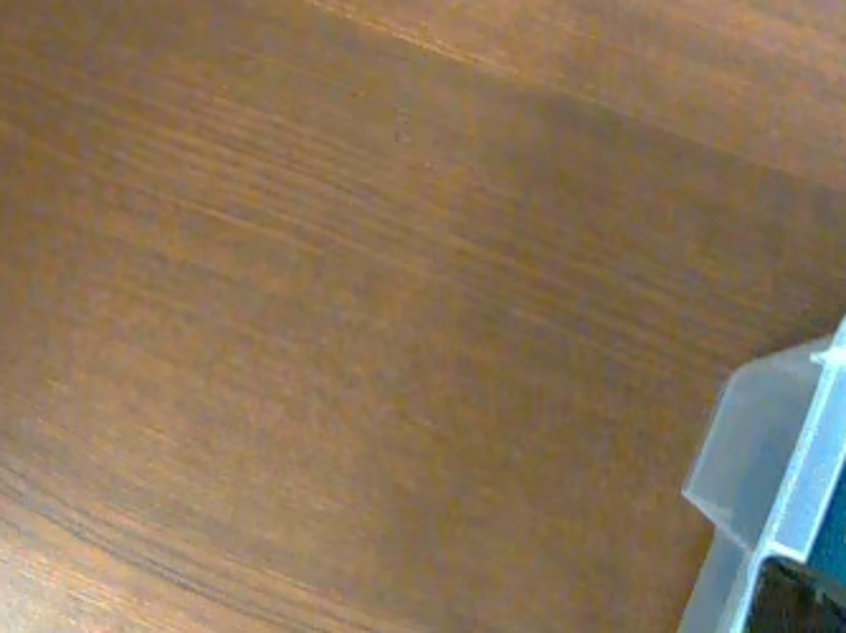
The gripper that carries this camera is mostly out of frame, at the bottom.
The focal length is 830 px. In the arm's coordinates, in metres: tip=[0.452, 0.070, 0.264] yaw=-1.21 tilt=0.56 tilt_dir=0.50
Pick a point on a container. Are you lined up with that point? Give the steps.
Container: at (761, 482)
Spot straight below the gripper: (402, 454)
Error right in the picture ≈ 0.107 m
Error up in the picture ≈ 0.001 m
Picture right, in the arm's axes = (cos(yaw), sin(yaw)) = (cos(-1.21), sin(-1.21)) = (0.353, -0.936)
Picture up, in the arm's axes = (-sin(yaw), cos(yaw)) = (0.936, 0.353)
Move = error right × picture right + error up × picture up = 0.107 × (0.353, -0.936) + 0.001 × (0.936, 0.353) = (0.039, -0.100) m
New position = tip + move = (0.452, 0.070) + (0.039, -0.100) = (0.491, -0.030) m
Length of the move = √(0.039² + (-0.100)²) = 0.107 m
Lined up (within 0.02 m)? 0.107 ≥ 0.02, so no
